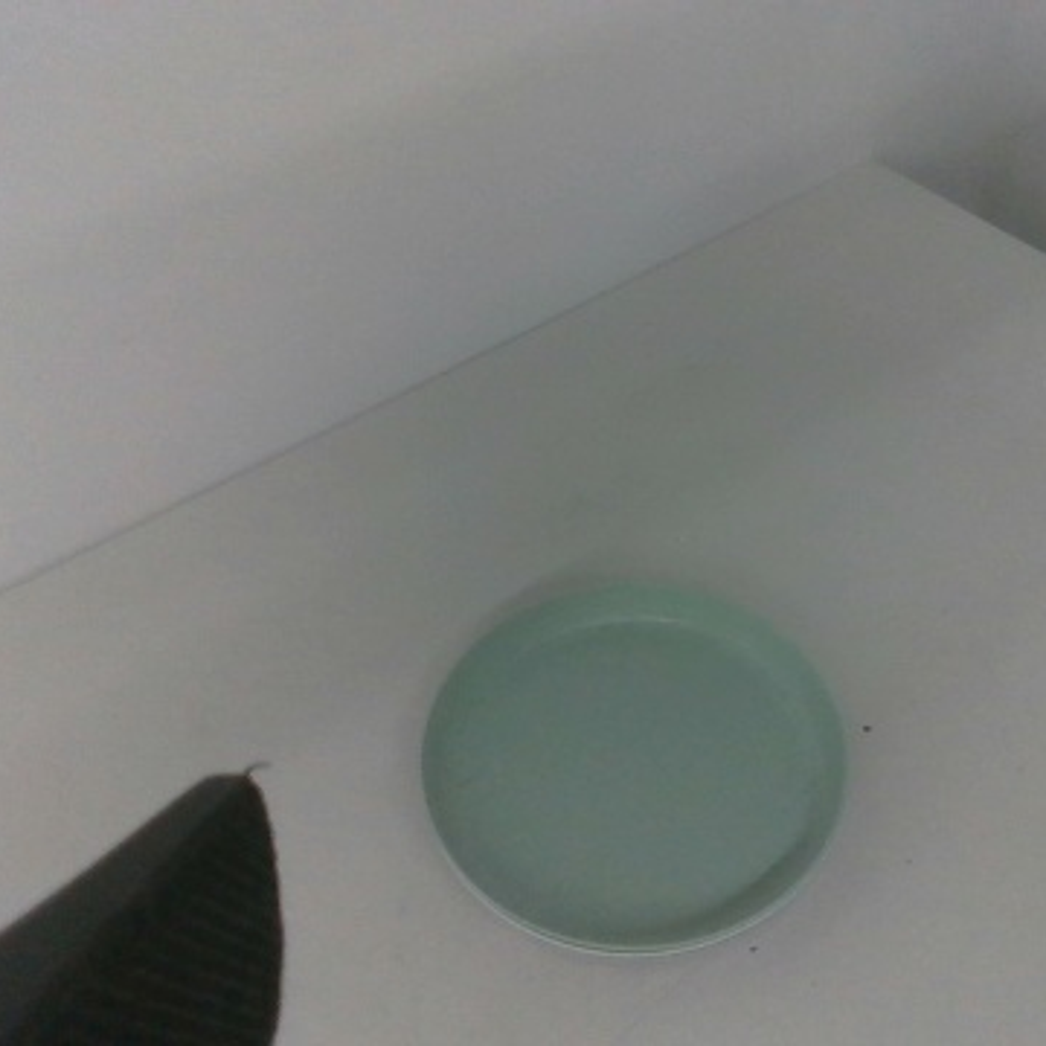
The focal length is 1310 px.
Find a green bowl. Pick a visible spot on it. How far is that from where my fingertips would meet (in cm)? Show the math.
Where the fingertips would meet: pixel (676, 866), depth ≈ 11.9 cm
Green bowl: pixel (634, 762), depth ≈ 61.7 cm
Ahead = object depth - fingertip depth = 61.7 - 11.9 = 49.8 cm
Right of the fingertips ≈ -0.3 cm
Down from the fingertips ≈ 8.1 cm
Distance = √(ahead² + right² + down²) = √(49.8² + (-0.3)² + 8.1²) = 50.5 cm
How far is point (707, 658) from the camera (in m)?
0.66
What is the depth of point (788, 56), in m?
0.86
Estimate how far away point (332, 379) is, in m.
0.76
